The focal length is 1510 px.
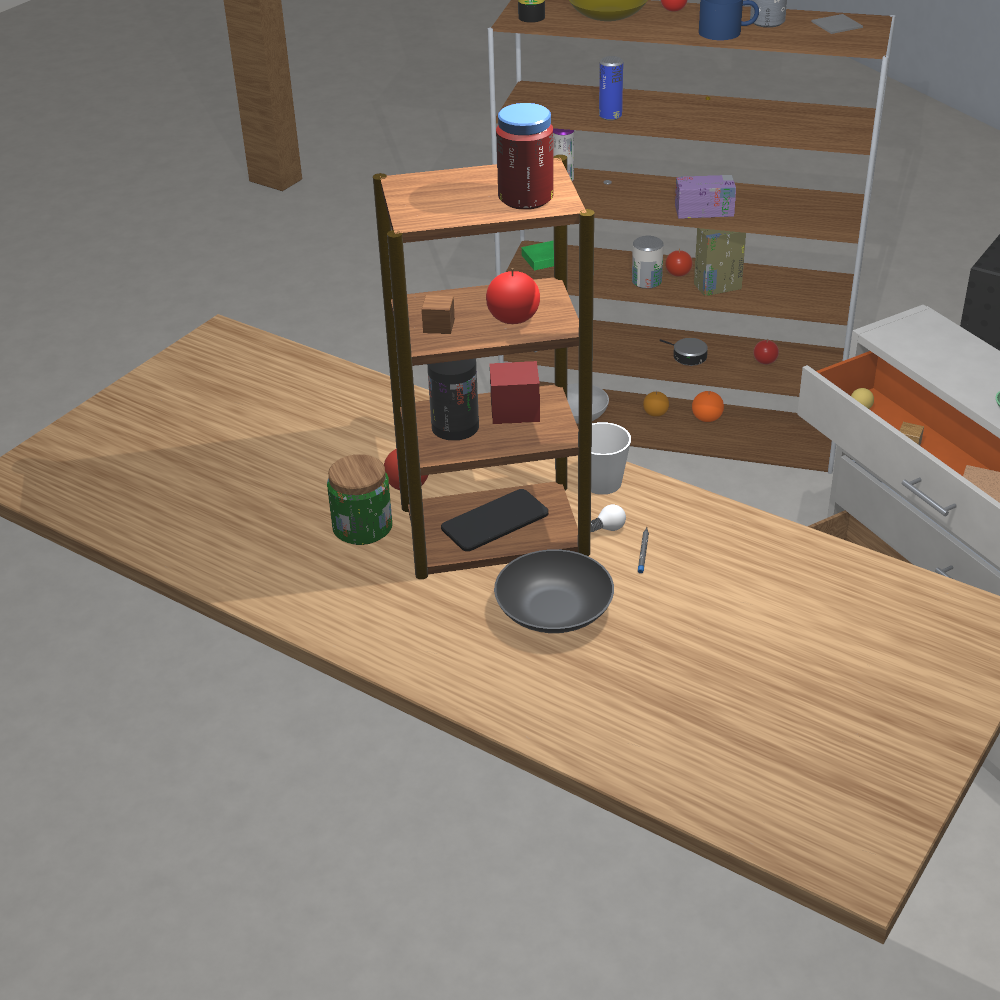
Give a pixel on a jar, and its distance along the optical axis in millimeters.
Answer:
[525,156], 1780 millimeters

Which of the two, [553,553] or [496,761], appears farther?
[496,761]

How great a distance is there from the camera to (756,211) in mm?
3530

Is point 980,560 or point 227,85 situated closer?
point 980,560

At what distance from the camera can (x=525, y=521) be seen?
2175mm

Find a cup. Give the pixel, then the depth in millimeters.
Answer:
(608, 457), 2198 millimeters

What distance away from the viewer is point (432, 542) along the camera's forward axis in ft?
7.074

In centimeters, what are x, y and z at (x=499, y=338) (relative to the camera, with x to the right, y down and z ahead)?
(-0.1, -20.7, 192.7)

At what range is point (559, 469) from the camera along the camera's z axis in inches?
88.14

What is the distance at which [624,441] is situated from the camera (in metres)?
2.247

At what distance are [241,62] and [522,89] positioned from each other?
65.03 inches

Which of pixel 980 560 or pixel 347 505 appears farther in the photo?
pixel 980 560

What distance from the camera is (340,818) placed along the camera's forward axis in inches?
116.76

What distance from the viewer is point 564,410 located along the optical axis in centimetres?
210.2

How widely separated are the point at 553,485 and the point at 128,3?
5156 millimetres

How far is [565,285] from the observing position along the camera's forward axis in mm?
2049

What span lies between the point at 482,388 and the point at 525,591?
83.28 inches

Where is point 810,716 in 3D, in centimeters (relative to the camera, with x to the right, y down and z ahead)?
(38.9, 27.1, 188.7)

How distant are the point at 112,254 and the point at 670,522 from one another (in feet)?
10.219
